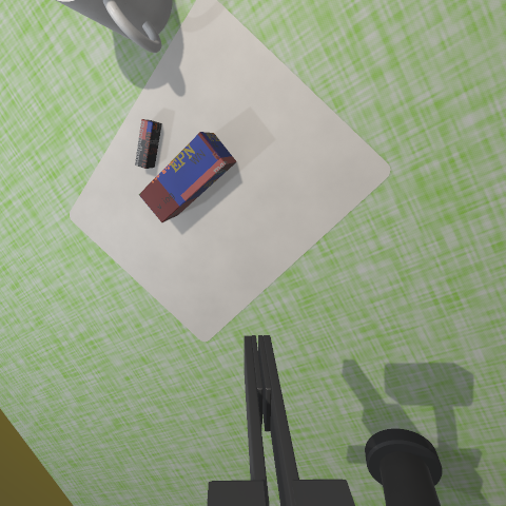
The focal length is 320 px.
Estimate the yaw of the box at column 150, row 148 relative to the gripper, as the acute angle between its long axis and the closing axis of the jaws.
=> Approx. 74°.
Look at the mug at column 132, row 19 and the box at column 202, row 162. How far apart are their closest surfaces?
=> Approx. 8.5 cm.
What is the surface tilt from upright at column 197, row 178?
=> Approx. 89°.
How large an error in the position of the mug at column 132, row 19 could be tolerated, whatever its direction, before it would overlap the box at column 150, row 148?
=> Approx. 6.9 cm.
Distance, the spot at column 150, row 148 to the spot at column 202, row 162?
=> Approx. 8.1 cm.
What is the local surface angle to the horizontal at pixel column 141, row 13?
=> Approx. 90°.
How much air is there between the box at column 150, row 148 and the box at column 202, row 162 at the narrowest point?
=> Approx. 2.1 cm.
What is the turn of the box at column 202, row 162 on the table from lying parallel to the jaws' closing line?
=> Approx. 40°.
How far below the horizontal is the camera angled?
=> Approx. 68°.
